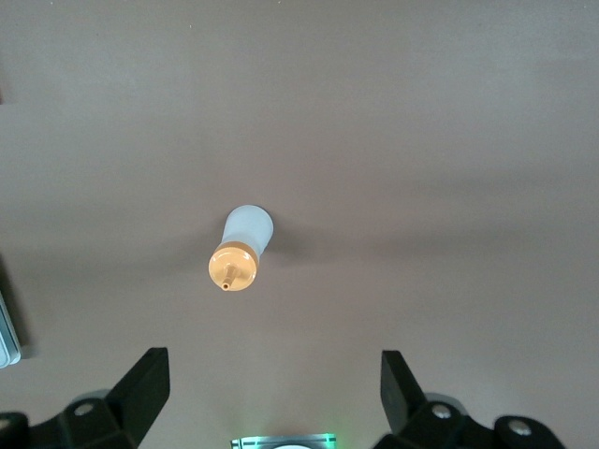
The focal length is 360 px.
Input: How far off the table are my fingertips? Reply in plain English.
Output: The drop is 15.2 inches.
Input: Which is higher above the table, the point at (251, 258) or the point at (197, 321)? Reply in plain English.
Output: It's the point at (251, 258).
